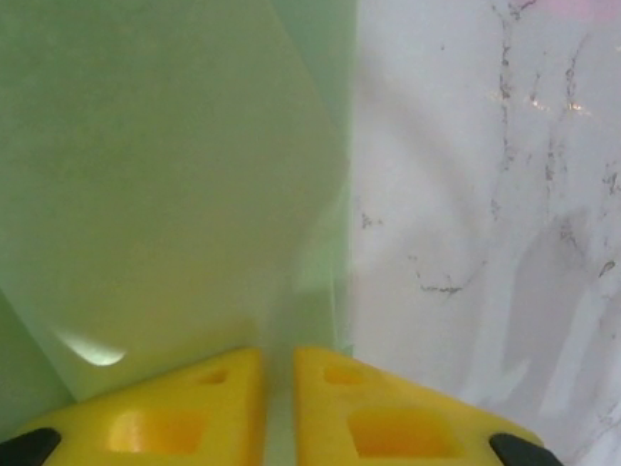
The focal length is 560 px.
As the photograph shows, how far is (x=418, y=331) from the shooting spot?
12.9 cm

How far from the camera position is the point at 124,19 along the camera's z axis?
5.8 cm

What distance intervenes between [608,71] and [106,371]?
0.15 meters

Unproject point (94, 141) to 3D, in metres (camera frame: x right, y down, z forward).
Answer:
(-0.024, -0.010, 0.060)

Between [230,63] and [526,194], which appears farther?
[526,194]

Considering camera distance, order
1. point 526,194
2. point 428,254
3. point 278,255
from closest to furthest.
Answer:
1. point 278,255
2. point 428,254
3. point 526,194

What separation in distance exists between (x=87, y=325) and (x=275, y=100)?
0.127 ft

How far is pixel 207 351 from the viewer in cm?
8.4

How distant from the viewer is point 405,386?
77 mm

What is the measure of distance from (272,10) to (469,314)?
0.10m

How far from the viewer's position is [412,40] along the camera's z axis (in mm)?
94

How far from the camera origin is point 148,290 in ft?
0.24

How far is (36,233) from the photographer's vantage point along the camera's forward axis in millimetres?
59

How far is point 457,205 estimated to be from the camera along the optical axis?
12.3cm

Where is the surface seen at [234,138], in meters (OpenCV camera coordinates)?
(-0.010, -0.013, 0.074)

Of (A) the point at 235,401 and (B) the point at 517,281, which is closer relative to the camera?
(A) the point at 235,401

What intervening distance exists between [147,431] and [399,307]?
0.210ft
